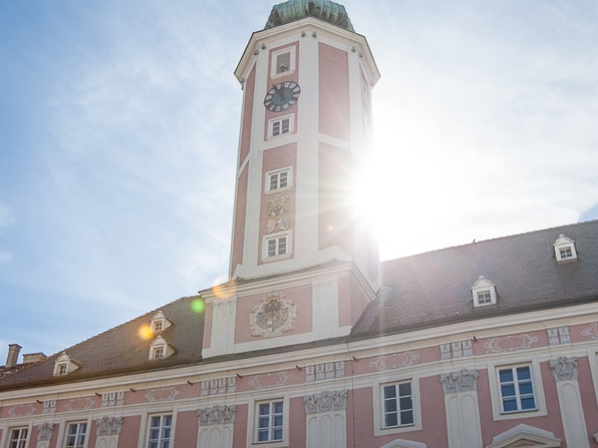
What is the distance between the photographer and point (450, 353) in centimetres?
2429

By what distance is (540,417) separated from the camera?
22.1 m

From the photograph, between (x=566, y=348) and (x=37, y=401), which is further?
(x=37, y=401)

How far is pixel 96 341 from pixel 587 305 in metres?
22.6

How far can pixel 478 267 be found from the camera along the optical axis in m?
29.5

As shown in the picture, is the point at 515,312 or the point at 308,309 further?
the point at 308,309

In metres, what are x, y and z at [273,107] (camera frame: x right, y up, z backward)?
(-1.22, 5.55, -34.82)

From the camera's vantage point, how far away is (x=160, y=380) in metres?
29.1

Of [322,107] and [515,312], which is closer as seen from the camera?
[515,312]

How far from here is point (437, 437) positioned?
75.6 ft

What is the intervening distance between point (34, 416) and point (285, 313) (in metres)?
11.9

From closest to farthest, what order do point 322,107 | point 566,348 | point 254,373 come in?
point 566,348
point 254,373
point 322,107

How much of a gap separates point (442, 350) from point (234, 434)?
8.27 meters

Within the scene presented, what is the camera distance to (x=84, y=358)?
3346 cm

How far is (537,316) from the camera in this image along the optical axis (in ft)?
77.2

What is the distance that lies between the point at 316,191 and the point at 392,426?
11209 mm

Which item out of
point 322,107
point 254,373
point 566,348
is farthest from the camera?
point 322,107

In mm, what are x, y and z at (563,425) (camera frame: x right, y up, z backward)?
(7906, -6029, -21616)

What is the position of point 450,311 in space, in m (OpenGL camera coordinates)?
(5.44, -3.14, -26.13)

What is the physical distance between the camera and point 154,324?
3355cm

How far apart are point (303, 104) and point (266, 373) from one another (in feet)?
42.5

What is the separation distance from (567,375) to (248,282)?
13044 millimetres

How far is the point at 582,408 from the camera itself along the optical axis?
21.7 meters
